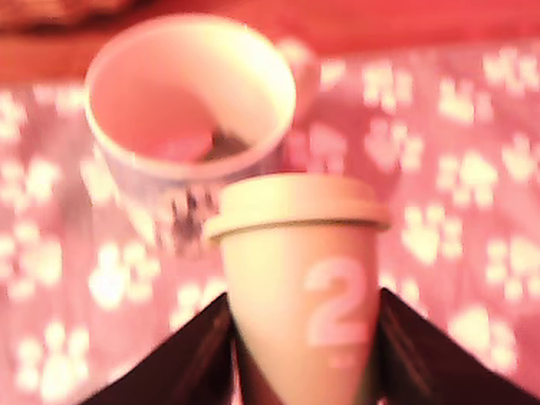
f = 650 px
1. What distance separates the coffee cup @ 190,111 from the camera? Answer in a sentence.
It's roughly 31.4 cm from the lens.
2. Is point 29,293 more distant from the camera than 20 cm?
Yes
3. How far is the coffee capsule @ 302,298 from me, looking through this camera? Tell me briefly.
About 10.8 cm.
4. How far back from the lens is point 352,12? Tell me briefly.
Depth: 40.2 cm.
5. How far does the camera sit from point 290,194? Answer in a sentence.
Its depth is about 10.8 cm.
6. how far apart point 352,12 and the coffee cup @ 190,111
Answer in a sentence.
My estimate is 14.7 cm.
